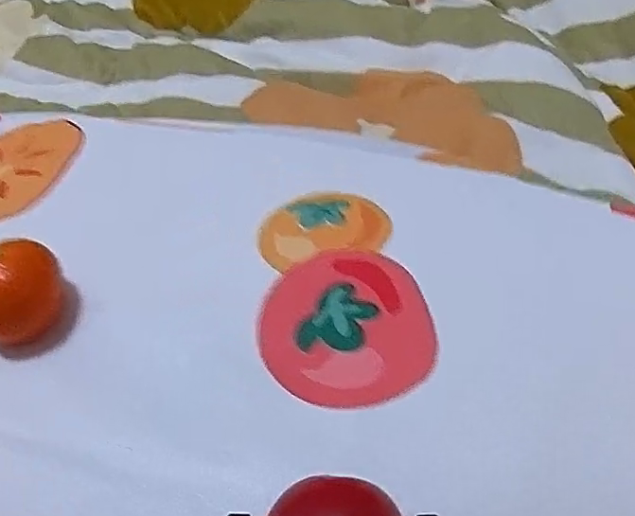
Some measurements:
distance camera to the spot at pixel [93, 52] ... 74.2 centimetres.
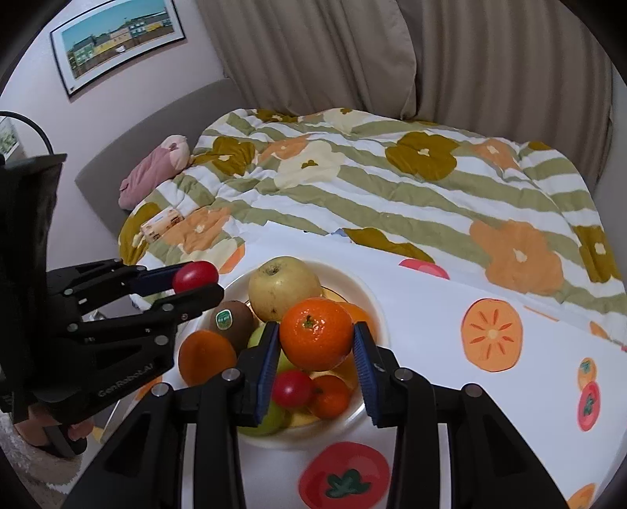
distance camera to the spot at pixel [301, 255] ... 32.0 centimetres.
